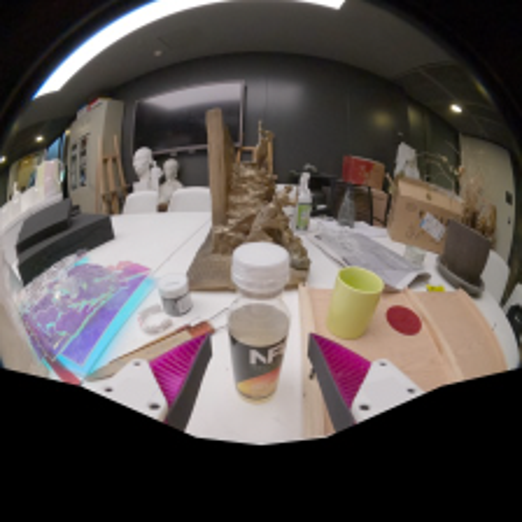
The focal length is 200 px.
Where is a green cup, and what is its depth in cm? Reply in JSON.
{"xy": [355, 297], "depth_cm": 25.9}
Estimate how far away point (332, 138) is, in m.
2.017
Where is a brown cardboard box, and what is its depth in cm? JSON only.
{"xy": [411, 199], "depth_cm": 65.9}
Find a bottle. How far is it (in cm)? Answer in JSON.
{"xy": [257, 320], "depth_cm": 13.7}
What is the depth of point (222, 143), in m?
0.406
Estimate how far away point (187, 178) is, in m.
2.278
